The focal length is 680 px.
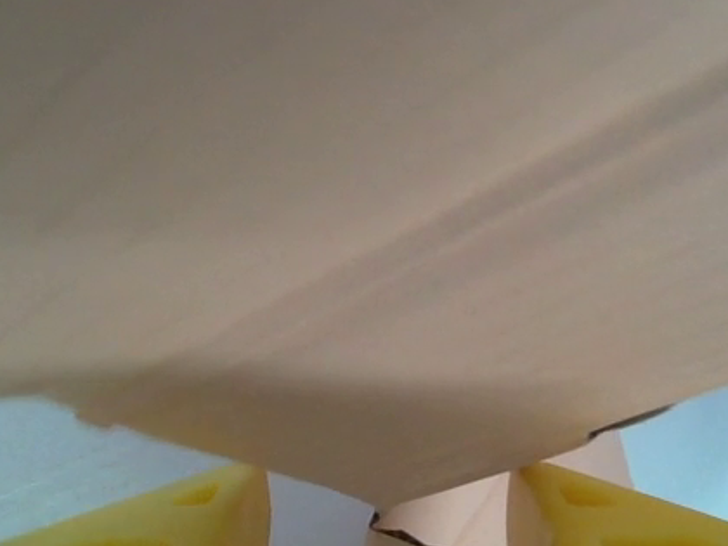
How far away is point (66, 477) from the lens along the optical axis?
0.399 feet

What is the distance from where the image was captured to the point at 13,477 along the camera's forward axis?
0.115 m

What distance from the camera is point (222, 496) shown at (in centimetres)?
8.0

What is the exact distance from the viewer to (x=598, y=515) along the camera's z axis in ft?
0.242

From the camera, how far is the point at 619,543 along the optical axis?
70mm

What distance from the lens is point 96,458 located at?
12.6 cm

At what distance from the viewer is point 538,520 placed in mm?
77

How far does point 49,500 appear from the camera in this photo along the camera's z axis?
0.119 m

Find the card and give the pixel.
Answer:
(368, 141)
